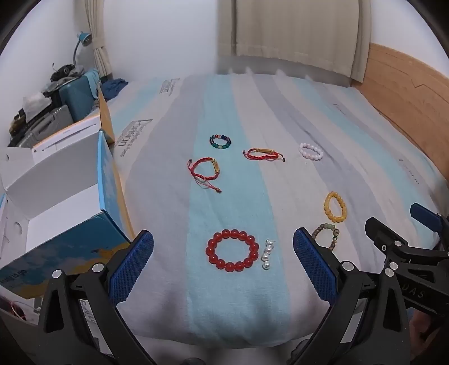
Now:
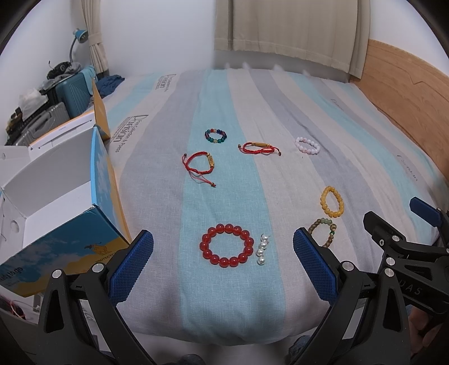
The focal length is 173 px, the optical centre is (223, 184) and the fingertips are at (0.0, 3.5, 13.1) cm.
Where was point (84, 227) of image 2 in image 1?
[91, 232]
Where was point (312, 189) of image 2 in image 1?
[315, 195]
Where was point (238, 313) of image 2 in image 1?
[244, 316]
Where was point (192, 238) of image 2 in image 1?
[199, 244]
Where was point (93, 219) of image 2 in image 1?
[101, 224]
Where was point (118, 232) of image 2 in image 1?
[126, 237]
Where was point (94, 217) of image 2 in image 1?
[102, 222]
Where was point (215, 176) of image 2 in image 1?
[220, 182]
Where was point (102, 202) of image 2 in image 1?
[110, 207]
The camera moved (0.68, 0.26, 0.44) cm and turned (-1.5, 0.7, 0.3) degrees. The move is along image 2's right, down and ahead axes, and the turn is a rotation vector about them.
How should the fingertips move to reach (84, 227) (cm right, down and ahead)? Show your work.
In image 1: (91, 232)
Lens distortion: too large to triangulate
Depth ≈ 14.0 cm
Right of the camera ≈ -15.4 cm
Down from the camera ≈ 4.8 cm
From the fingertips = (right, down, depth) - fingertips = (-15.4, 4.8, 14.0) - (0.0, 3.5, 13.1) = (-15.4, 1.3, 0.9) cm
Between the fingers? no
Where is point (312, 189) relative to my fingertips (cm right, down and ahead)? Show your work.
In image 1: (315, 195)
Lens distortion: too large to triangulate
Depth ≈ 31.1 cm
Right of the camera ≈ 17.6 cm
Down from the camera ≈ 1.0 cm
From the fingertips = (right, down, depth) - fingertips = (17.6, 1.0, 31.1) - (0.0, 3.5, 13.1) = (17.6, -2.5, 18.0) cm
Between the fingers? no
